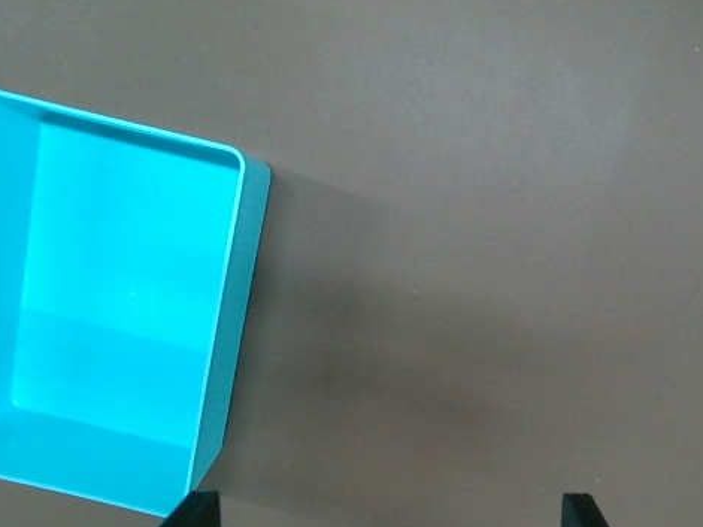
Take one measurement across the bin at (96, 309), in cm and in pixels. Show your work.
True size ≈ 33.3 cm
Edge pixels: (43, 486), (112, 119)
Size in the image = √((112 - 43)² + (486 - 119)²) = 373 px
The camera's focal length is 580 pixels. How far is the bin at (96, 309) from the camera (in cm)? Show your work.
Distance = focal length × true size / size in the image = 580 × 33.3 / 373 = 51.8 cm
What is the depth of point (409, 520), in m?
0.60
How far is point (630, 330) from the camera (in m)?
0.56
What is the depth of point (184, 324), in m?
0.57
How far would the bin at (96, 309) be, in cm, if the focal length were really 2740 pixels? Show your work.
Distance = focal length × true size / size in the image = 2740 × 33.3 / 373 = 244.6 cm
